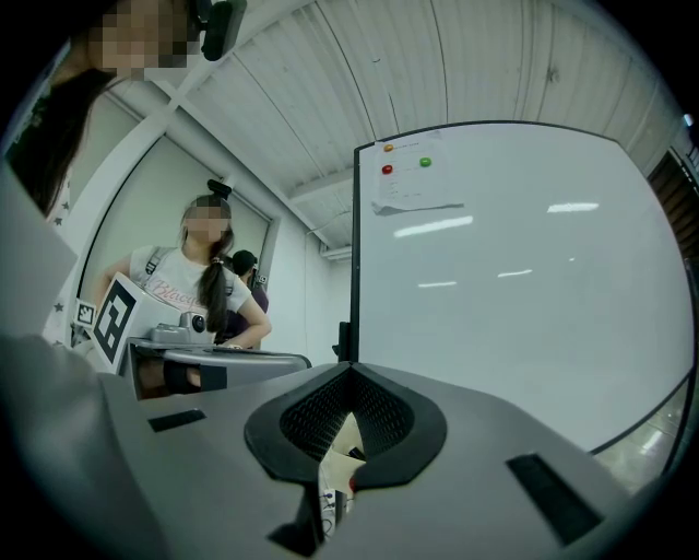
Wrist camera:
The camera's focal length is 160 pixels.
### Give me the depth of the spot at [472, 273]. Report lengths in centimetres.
Roughly 25.1 centimetres.

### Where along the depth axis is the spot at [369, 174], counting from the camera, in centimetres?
That's 42.0 centimetres.

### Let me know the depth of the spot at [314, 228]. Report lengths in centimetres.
Roughly 238.2 centimetres.

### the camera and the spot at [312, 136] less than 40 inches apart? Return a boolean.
False

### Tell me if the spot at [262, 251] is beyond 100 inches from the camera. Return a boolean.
False

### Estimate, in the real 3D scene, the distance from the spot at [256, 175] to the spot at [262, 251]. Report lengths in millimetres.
Roughly 909 millimetres.

